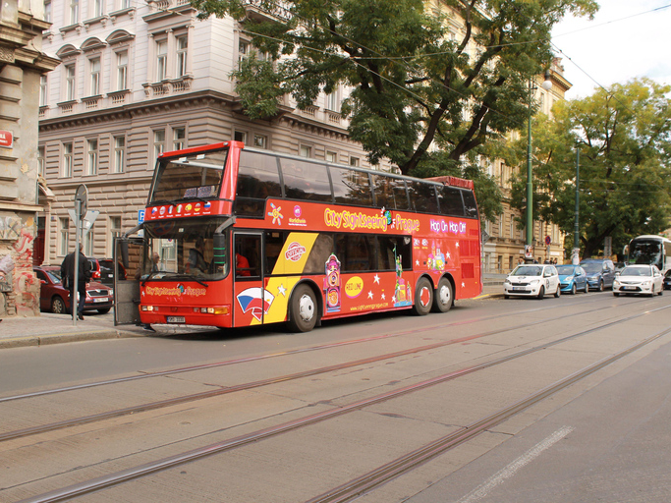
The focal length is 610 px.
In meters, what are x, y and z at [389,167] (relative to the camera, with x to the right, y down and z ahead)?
(3.24, -5.04, 36.73)

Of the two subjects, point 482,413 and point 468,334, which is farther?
point 468,334

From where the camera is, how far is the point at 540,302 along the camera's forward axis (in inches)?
967

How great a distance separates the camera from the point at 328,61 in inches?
972

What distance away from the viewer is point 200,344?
1162cm

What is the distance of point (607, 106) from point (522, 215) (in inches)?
390

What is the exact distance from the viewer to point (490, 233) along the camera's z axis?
162 feet

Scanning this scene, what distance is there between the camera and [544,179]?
147 ft

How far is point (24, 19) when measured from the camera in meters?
15.1

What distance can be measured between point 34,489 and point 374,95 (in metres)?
23.0

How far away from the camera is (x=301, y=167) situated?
13.6m

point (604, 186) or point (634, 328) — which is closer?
point (634, 328)

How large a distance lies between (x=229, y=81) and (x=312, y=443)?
25.4 metres

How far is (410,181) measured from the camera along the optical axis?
17214 mm

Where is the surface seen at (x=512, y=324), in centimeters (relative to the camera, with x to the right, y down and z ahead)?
(427, 177, 1472)

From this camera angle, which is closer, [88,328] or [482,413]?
[482,413]

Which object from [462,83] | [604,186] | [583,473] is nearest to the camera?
[583,473]

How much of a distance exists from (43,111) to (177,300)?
27498 mm

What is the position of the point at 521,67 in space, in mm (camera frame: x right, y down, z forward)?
(7425, -7365, 24382)

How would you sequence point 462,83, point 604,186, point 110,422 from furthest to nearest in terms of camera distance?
1. point 604,186
2. point 462,83
3. point 110,422

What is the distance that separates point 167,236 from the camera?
1226 centimetres

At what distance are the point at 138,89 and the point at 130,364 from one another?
2445 cm

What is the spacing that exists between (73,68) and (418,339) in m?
29.4
